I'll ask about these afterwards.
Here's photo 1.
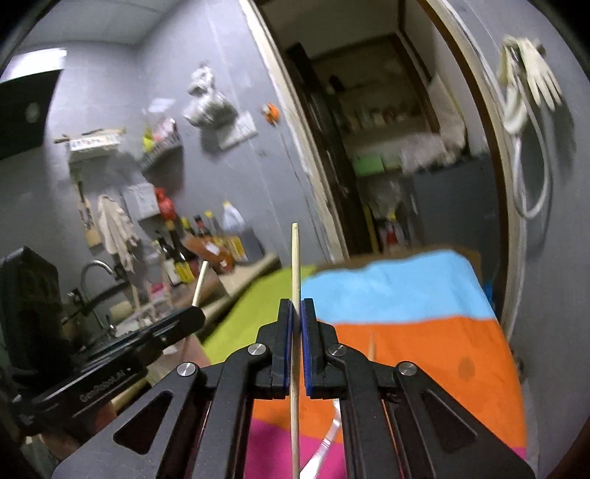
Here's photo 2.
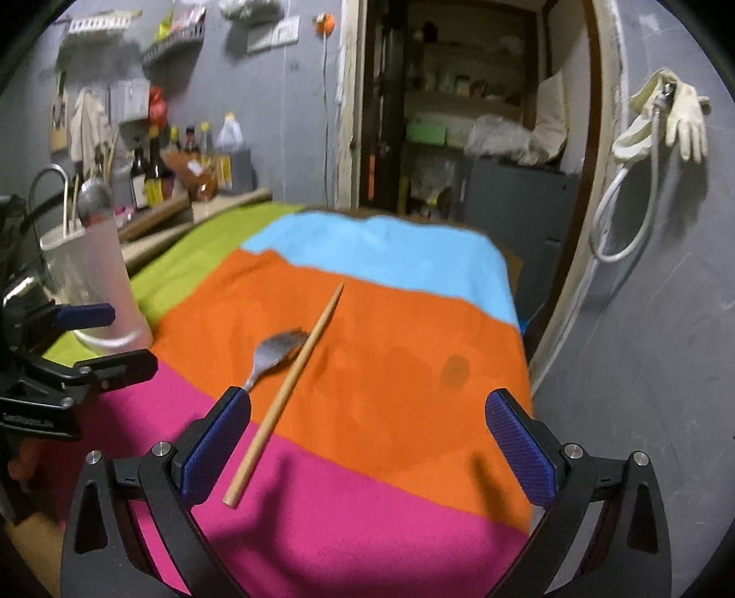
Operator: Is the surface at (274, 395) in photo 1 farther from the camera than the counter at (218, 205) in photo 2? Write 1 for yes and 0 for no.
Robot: 0
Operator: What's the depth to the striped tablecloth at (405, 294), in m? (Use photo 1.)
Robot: 0.336 m
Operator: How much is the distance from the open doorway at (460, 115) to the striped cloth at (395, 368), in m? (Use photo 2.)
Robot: 1.939 m
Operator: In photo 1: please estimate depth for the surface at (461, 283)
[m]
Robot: 0.292 m
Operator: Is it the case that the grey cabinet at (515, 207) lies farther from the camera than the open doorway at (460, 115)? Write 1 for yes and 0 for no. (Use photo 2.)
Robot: 0
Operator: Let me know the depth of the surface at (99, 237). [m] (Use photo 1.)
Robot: 0.675 m
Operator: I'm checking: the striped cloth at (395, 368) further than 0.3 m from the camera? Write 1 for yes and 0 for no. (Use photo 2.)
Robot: 0
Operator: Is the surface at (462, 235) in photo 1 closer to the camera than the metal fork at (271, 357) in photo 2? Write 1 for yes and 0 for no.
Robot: 0
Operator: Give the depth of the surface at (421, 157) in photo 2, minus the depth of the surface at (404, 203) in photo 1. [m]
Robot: 0.319 m
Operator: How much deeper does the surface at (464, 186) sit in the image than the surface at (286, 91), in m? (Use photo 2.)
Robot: 0.424 m
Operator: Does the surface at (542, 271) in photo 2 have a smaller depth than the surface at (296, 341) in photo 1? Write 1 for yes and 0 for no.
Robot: 0
